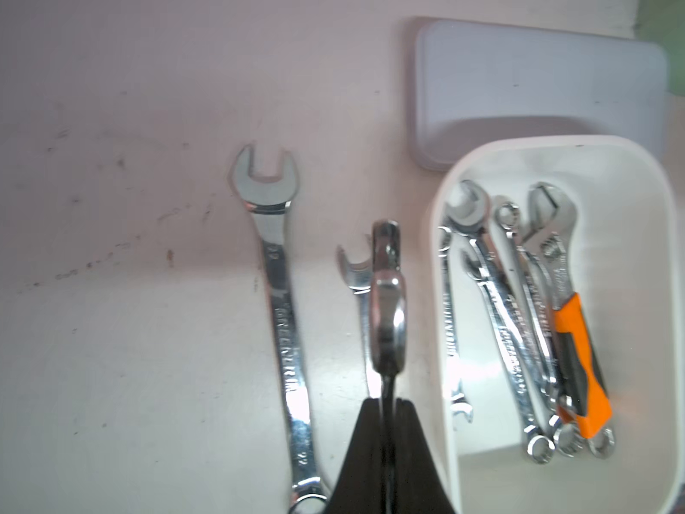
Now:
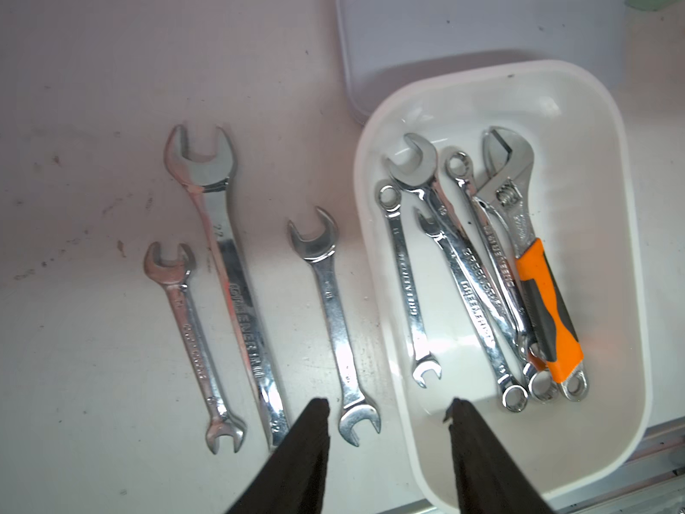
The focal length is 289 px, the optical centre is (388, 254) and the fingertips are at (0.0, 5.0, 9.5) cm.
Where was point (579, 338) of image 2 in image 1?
[609, 395]
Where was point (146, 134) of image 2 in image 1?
[212, 148]
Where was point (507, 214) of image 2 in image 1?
[549, 266]
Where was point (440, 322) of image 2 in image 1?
[475, 364]
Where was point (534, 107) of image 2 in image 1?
[589, 172]
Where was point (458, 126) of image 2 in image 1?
[511, 178]
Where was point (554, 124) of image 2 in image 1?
[603, 190]
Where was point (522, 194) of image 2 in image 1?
[564, 249]
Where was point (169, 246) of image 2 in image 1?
[218, 261]
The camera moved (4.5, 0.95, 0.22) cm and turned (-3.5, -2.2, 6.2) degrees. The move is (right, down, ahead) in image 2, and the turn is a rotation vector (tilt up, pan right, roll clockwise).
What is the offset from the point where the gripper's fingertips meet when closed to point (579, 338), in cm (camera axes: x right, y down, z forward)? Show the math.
Same point in image 1: (609, 395)
Lens distortion: small
Without the rotation = (609, 395) rotated by (3.5, 2.2, -6.2) degrees = (634, 353)
Parallax in x = 634 - 579 = 55 px
Pixels from centre = 634 - 388 = 246 px
Depth = (focal length * move right - pixels from centre * move ahead) / parallax = (289 * 4.5 - 246 * 0.22) / 55 = (1300.5 - 54.12) / 55 = 1246.38 / 55 = 22.7 cm
Right of the camera ~ 15.1 cm
Down from the camera ~ 6.3 cm
Offset = (right, down, depth) - fingertips = (15.1, 6.3, 22.7) - (0.0, 5.0, 9.5) = (15.1, 1.3, 13.2) cm
Would the fingertips close on that exact spot? no
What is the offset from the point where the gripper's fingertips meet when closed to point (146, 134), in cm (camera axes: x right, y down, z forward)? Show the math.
Same point in image 1: (212, 148)
Lens distortion: small
Without the rotation = (212, 148) rotated by (3.5, 2.2, -6.2) degrees = (212, 150)
Parallax in x = 212 - 146 = 66 px
Pixels from centre = 212 - 388 = -176 px
Depth = (focal length * move right - pixels from centre * move ahead) / parallax = (289 * 4.5 - (-176) * 0.22) / 66 = (1300.5 - (-38.72)) / 66 = 1339.22 / 66 = 20.3 cm
Right of the camera ~ -17.1 cm
Down from the camera ~ -7.9 cm
Offset = (right, down, depth) - fingertips = (-17.1, -7.9, 20.3) - (0.0, 5.0, 9.5) = (-17.1, -12.9, 10.8) cm
Would the fingertips close on that exact spot? no
